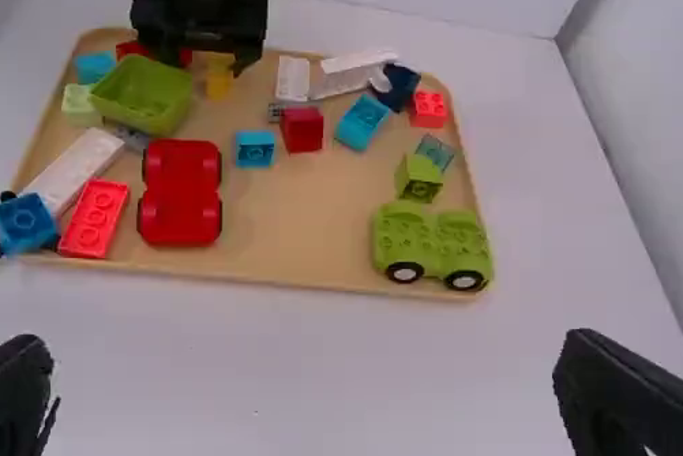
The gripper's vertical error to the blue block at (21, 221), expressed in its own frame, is 12.1 cm down.
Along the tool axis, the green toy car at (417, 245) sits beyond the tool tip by 27.6 cm.
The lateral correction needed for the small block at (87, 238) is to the left.
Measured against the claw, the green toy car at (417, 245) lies right.
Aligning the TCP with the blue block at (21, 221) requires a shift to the left.
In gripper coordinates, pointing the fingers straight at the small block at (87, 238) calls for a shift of 15.5 cm to the left and 13.9 cm down.
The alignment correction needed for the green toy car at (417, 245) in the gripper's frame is 8.7 cm to the right and 16.3 cm down.
